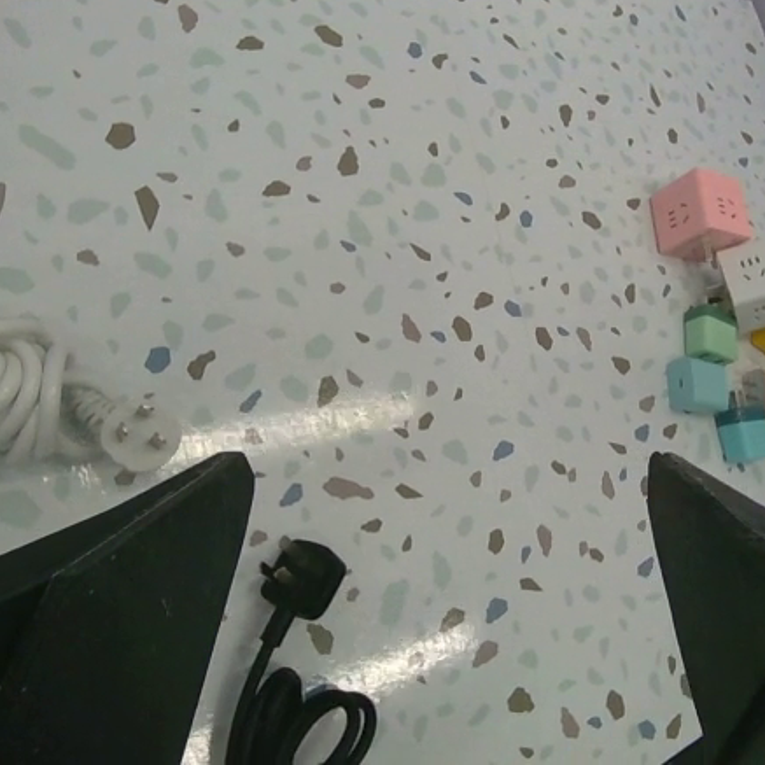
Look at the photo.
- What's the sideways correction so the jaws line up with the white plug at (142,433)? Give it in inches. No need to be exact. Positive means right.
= -6
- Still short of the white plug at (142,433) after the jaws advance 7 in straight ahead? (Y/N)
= N
